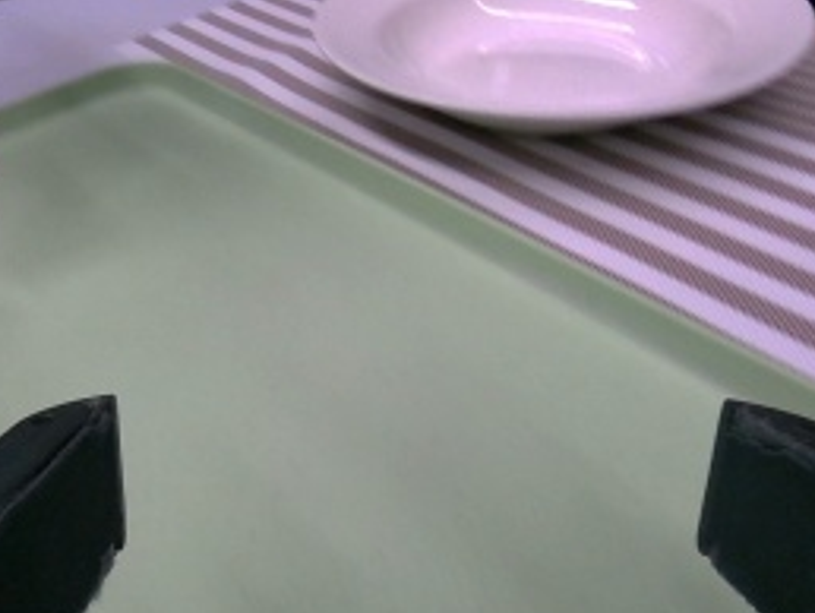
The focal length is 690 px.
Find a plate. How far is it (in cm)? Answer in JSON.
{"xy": [529, 64], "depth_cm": 32.9}
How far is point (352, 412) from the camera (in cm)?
19.5
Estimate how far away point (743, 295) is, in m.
0.22
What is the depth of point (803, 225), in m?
0.24
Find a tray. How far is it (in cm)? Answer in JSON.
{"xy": [415, 579], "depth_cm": 15.8}
